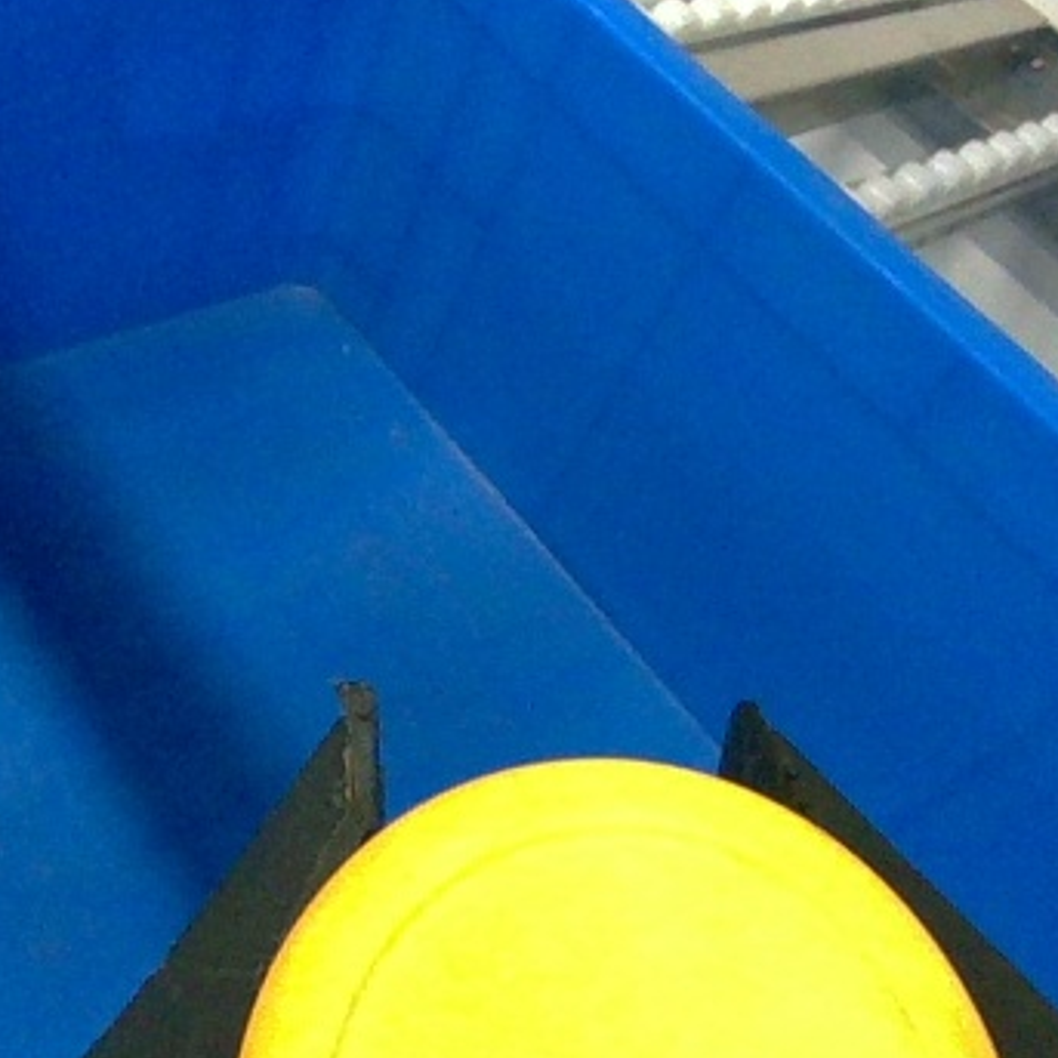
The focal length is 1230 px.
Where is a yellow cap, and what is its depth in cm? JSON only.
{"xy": [590, 973], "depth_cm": 6.2}
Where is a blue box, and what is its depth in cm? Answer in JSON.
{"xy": [50, 309], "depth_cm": 38.0}
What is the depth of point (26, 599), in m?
0.34
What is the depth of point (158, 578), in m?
0.36
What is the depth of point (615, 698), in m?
0.37
